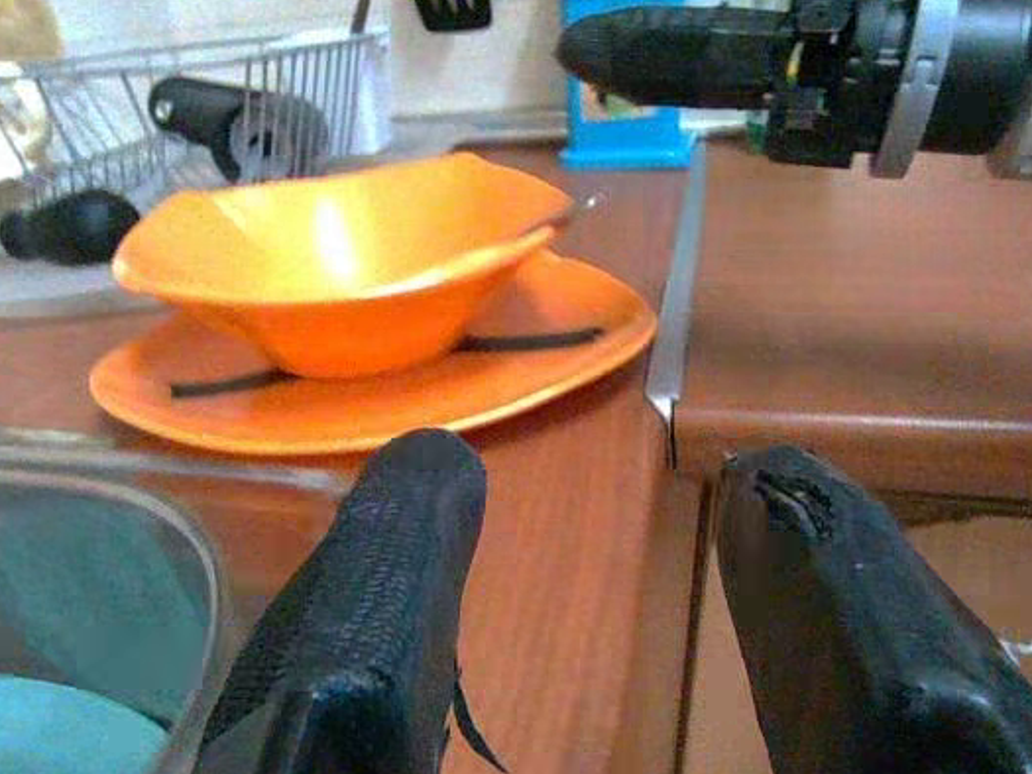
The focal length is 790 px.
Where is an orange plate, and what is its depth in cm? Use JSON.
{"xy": [466, 387], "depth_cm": 32.2}
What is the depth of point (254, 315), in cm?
27.3
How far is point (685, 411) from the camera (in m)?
0.314
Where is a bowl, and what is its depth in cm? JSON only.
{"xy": [388, 250], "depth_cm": 41.5}
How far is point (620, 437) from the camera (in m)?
0.292
